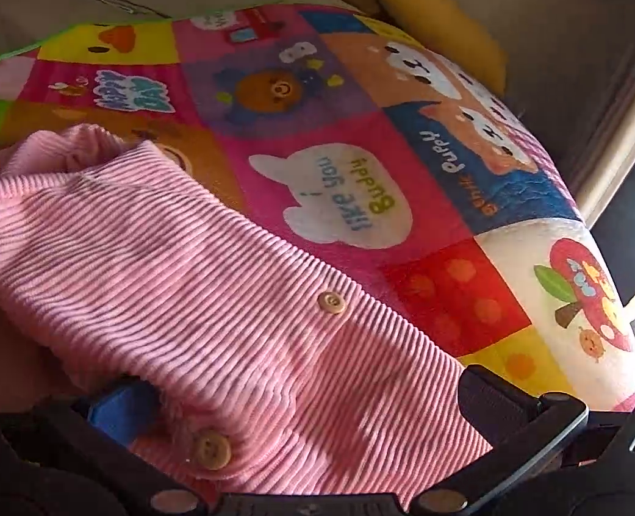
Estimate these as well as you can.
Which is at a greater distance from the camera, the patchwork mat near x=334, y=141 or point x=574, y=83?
point x=574, y=83
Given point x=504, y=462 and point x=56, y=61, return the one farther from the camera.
point x=56, y=61
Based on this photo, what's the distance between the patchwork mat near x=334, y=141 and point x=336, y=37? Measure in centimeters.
22.0
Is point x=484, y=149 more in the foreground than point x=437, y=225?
no
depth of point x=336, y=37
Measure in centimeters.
58.7
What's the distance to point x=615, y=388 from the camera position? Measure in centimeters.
30.0
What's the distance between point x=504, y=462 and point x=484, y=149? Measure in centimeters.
46.1
